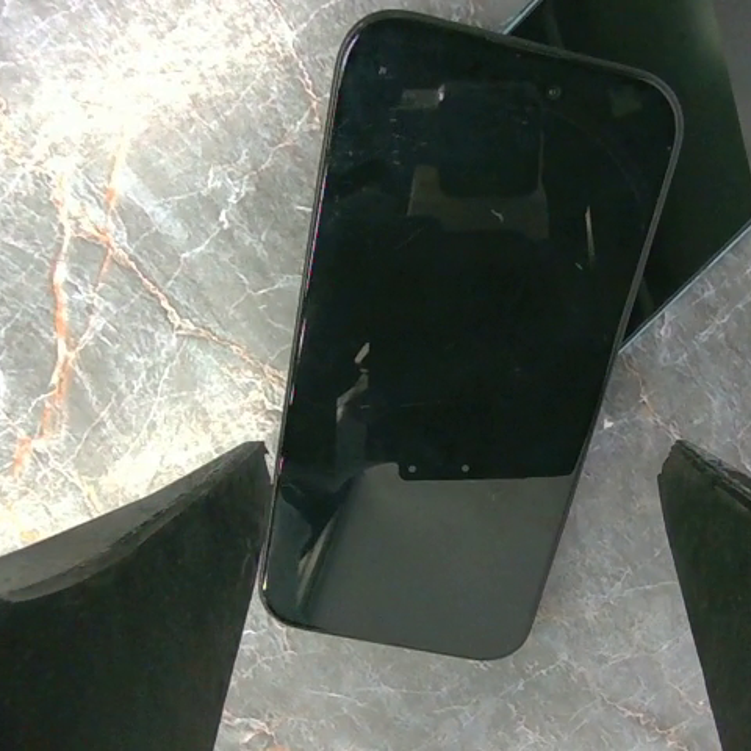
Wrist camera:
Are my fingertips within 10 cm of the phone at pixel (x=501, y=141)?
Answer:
yes
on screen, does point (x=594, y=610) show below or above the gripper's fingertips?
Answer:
below
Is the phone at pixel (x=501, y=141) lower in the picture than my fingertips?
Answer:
no
